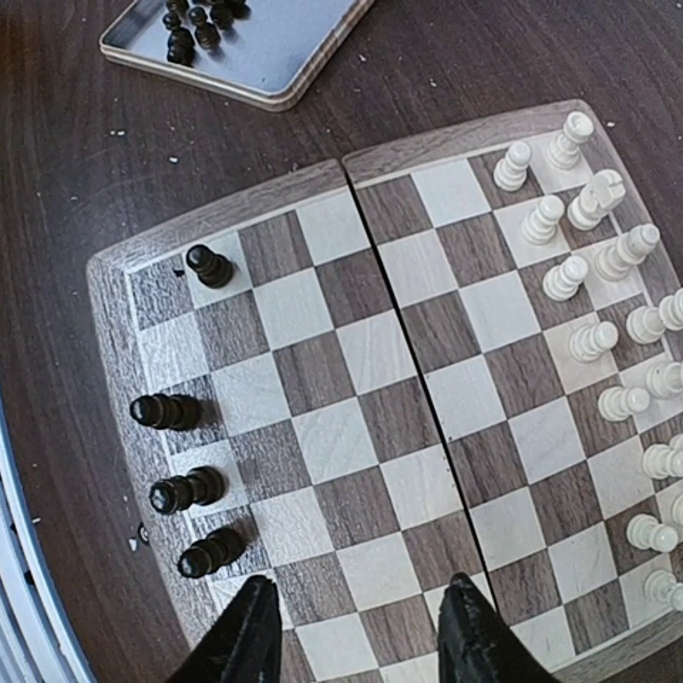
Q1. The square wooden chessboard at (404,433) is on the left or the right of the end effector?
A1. Right.

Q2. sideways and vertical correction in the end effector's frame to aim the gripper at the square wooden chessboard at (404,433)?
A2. Right by 2.1 centimetres, then down by 3.0 centimetres.

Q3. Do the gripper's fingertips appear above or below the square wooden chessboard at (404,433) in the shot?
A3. Below.

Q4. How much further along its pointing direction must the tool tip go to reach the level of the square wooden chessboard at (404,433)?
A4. 10.5 centimetres.

